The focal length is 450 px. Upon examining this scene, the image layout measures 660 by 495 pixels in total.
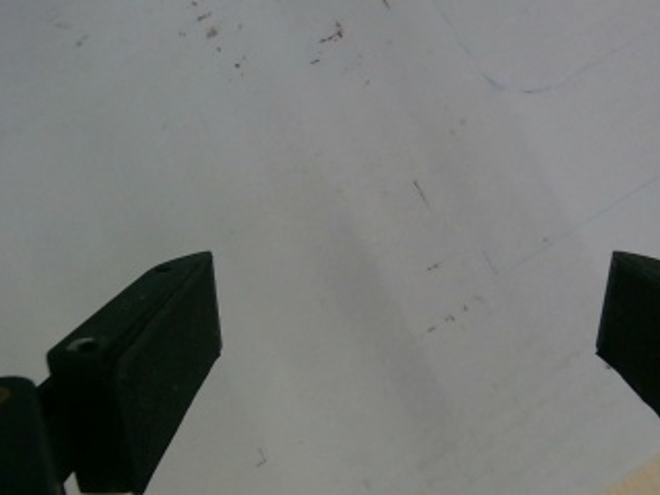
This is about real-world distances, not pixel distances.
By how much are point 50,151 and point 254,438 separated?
0.179 metres

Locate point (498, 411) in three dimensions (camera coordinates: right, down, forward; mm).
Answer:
(85, 83, 220)

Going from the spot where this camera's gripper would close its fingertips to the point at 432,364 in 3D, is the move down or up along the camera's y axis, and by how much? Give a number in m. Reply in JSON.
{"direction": "down", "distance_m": 0.052}

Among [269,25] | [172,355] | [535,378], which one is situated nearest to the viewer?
[172,355]

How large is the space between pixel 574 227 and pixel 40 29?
0.300 m

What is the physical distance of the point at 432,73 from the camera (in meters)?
0.238

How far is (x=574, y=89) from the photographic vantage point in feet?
0.769

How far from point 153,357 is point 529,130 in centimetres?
22.6

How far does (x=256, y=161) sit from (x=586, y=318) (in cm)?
19.0

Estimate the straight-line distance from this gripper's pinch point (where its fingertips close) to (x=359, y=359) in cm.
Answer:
12.4

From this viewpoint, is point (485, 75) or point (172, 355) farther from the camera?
point (485, 75)

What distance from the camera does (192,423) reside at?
225 mm

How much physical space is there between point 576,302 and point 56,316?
0.863 feet

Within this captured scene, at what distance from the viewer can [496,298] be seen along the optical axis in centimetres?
22.5

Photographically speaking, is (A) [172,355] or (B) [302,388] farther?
(B) [302,388]

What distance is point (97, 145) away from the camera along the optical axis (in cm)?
24.0

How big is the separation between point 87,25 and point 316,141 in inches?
5.35

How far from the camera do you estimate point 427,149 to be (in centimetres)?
23.4

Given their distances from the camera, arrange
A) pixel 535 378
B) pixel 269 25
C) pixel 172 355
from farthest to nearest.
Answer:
pixel 269 25
pixel 535 378
pixel 172 355

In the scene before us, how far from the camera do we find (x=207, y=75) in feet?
0.792

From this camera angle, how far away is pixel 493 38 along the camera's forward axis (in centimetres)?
23.9

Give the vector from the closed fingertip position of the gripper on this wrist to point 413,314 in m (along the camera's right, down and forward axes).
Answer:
(0.025, 0.028, 0.115)

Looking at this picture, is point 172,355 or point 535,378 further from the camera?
point 535,378

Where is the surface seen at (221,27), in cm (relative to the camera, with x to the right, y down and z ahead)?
(-5.7, -11.7, 24.4)

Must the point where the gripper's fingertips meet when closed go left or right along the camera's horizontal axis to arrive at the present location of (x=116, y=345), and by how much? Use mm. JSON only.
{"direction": "left", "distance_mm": 47}

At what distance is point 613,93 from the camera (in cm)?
23.3

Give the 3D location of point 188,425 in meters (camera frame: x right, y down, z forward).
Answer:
(-0.068, 0.087, 0.225)
